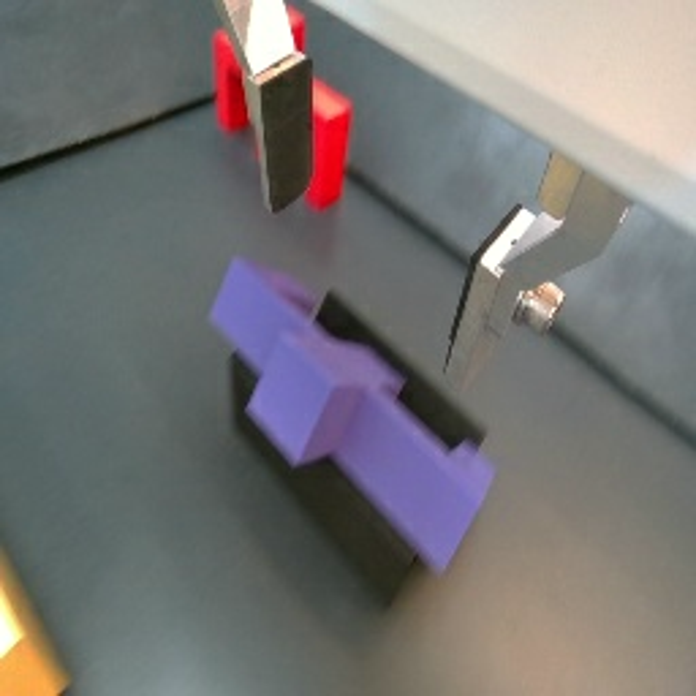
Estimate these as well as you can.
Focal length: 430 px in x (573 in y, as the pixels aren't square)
Q: So how far away from us is the surface at (354, 553) in this picture?
A. 6.9cm
B. 14.8cm
C. 10.1cm
D. 21.6cm
A: D
Q: What's the distance from my viewpoint to the surface at (66, 120)?
A. 19.7cm
B. 10.3cm
C. 5.4cm
D. 37.7cm
A: D
Q: Looking at this photo, is the surface at (460, 330) or the surface at (240, 645) farther from where the picture was taken?
A. the surface at (460, 330)
B. the surface at (240, 645)
A: B
Q: Where along the depth axis is the surface at (72, 613), counting from the camera?
A. 10.6cm
B. 19.6cm
C. 5.7cm
D. 36.2cm
A: B
